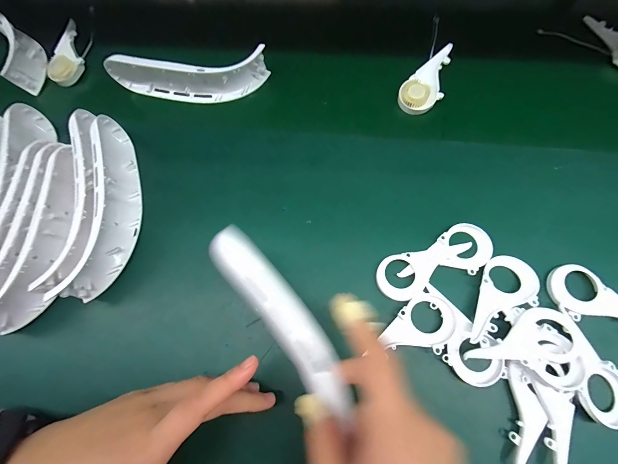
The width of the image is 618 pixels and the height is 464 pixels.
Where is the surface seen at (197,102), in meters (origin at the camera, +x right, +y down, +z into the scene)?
(-0.150, -0.174, 0.392)

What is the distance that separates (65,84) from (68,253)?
0.291 metres

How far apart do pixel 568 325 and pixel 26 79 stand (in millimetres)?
708

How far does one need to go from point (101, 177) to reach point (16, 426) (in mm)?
206

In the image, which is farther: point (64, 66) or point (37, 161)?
point (64, 66)

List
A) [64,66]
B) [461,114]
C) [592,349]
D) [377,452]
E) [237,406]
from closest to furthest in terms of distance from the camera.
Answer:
[377,452]
[237,406]
[592,349]
[461,114]
[64,66]

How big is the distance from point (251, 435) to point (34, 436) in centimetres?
16.1

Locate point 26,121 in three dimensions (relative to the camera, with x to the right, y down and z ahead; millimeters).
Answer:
(-340, -133, 352)

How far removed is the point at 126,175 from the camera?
33.7 cm

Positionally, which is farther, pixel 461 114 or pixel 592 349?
pixel 461 114

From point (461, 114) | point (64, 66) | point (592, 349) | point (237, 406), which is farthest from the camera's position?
point (64, 66)

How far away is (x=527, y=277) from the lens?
0.899 ft

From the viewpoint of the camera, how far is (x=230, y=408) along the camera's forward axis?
8.59 inches

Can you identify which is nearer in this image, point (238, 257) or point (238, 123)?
point (238, 257)

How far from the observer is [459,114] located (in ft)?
1.182

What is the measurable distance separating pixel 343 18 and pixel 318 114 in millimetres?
815

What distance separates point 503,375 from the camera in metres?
0.253

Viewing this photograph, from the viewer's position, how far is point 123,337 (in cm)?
32.4

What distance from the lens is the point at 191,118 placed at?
0.380 m

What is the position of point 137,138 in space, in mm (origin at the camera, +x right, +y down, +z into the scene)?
(-221, -121, 377)

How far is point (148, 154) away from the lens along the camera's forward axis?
0.365m

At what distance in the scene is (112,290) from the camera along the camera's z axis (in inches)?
11.94

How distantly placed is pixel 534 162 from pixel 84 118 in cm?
50.7
